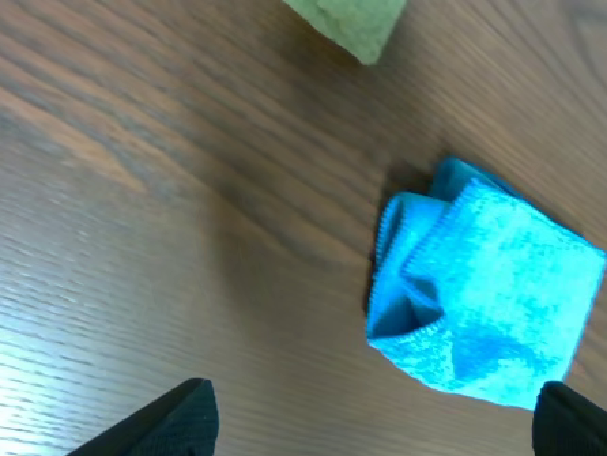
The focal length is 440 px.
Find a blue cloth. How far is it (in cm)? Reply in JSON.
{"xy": [486, 279], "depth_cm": 25.4}
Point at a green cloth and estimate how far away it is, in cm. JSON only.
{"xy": [357, 22], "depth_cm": 22.5}
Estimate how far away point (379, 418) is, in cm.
26.3
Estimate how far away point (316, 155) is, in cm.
23.7
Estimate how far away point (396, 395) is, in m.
0.268
